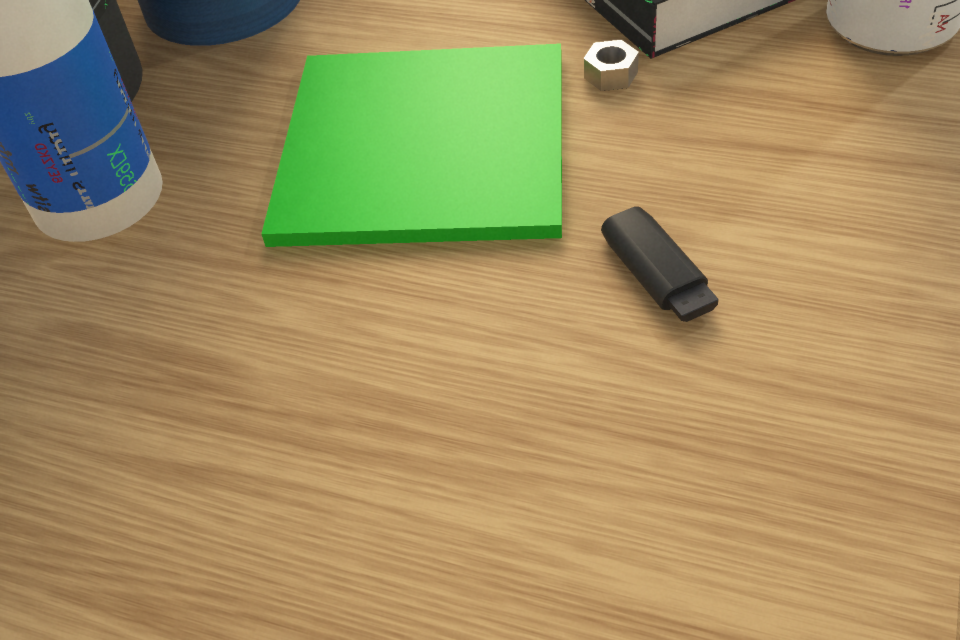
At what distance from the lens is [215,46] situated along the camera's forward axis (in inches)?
18.87

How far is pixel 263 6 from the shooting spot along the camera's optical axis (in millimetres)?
476

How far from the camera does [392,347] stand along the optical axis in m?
0.354

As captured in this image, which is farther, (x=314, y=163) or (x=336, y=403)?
(x=314, y=163)

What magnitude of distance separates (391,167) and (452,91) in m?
0.049

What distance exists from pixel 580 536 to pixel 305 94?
0.750 ft

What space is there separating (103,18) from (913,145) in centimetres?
31.9

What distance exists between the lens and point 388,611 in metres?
0.292

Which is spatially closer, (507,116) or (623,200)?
(623,200)

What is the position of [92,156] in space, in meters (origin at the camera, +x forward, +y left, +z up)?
(0.378, 0.137, 0.058)

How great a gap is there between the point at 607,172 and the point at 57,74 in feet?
0.640

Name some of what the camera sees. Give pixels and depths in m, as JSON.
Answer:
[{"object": "plug", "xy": [659, 264], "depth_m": 0.354}, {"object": "nut", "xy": [611, 65], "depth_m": 0.427}]

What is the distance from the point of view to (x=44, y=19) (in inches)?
13.40

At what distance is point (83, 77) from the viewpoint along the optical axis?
361 mm

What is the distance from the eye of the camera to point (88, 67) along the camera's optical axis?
0.361 meters

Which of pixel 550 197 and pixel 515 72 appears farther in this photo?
pixel 515 72

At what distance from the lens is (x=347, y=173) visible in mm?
404

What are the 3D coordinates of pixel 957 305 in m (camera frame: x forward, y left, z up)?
(0.344, -0.154, 0.005)
